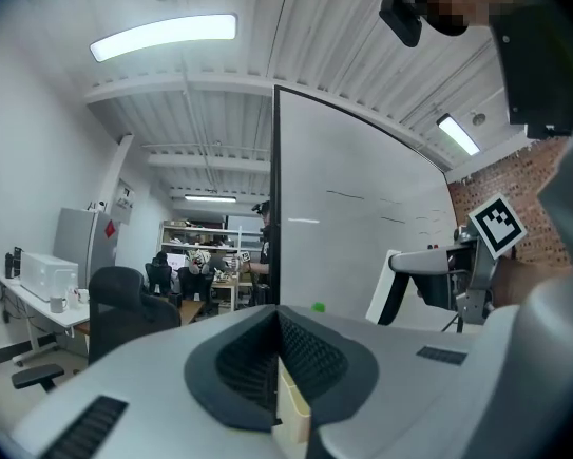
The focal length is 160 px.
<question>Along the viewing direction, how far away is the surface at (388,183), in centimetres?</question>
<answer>About 49.8 centimetres</answer>
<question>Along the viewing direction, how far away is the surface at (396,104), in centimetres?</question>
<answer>About 159.6 centimetres</answer>
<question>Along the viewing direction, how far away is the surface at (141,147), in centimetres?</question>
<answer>About 202.1 centimetres</answer>
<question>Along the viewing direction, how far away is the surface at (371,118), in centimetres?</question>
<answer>About 169.0 centimetres</answer>
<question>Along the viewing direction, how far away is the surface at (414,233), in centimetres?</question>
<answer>About 50.1 centimetres</answer>
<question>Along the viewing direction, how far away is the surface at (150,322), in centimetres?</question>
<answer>About 42.5 centimetres</answer>
